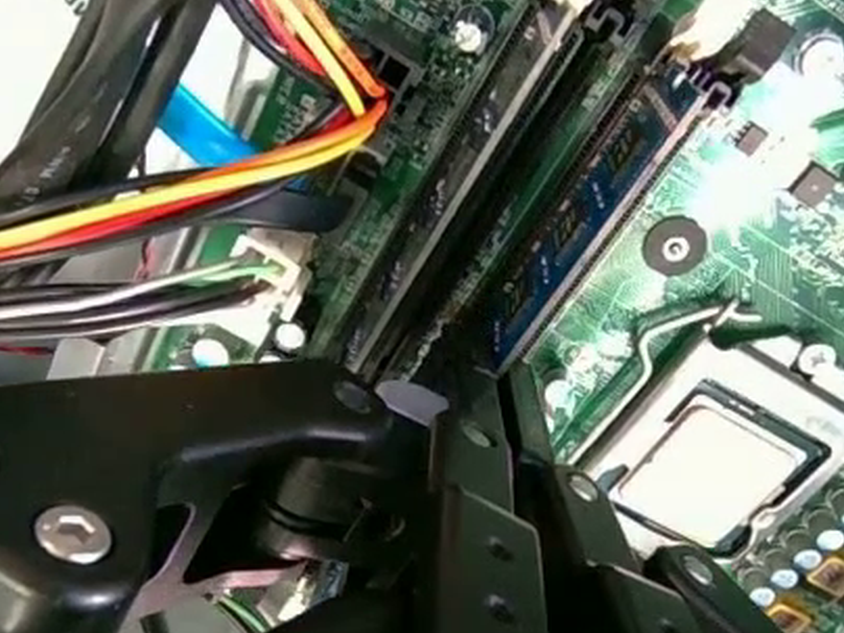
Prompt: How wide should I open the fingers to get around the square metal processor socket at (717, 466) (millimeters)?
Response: 32 mm

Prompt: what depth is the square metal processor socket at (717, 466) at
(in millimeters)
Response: 182 mm

